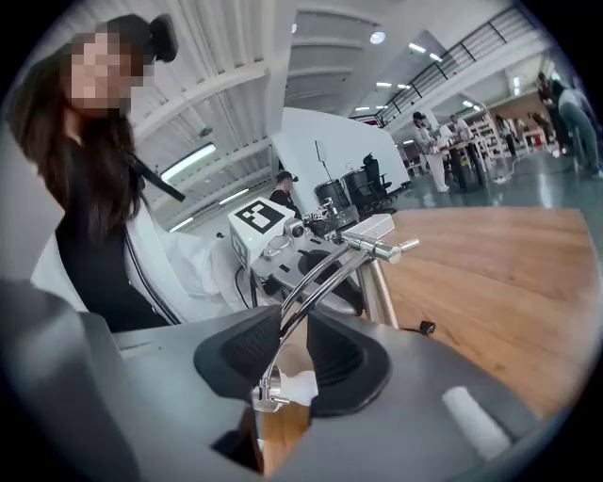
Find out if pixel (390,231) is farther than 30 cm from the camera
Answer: yes
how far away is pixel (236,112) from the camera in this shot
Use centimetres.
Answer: 173.7 cm
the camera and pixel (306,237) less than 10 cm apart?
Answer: no
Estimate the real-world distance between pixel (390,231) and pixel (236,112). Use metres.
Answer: 2.694 m
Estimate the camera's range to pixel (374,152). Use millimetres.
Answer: 3587 mm
